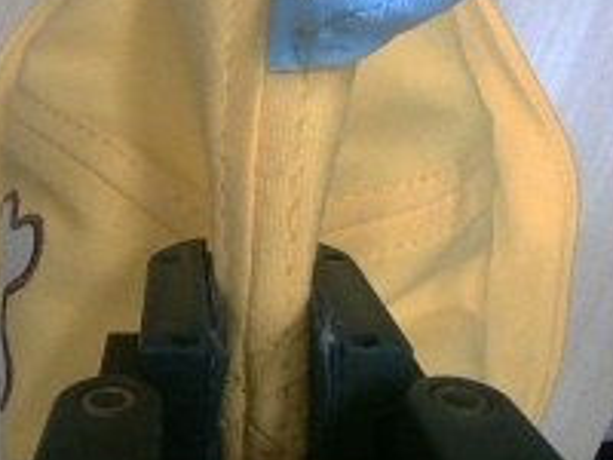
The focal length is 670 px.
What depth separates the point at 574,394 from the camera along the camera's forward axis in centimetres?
31.6

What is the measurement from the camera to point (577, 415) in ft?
1.036

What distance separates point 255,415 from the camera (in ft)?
0.293

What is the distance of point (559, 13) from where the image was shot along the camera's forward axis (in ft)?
1.040

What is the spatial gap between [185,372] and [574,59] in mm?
286

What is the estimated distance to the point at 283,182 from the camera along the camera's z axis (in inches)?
3.53

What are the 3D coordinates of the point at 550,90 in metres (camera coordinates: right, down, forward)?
(0.103, -0.060, 0.316)

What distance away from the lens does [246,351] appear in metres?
0.090

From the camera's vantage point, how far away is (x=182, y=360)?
0.077m

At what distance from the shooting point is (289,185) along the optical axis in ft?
0.295

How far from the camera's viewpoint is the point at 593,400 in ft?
1.039

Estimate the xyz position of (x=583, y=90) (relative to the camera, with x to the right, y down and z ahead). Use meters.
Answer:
(0.117, -0.059, 0.318)

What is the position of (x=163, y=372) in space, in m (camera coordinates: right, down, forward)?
(-0.017, 0.017, 0.077)
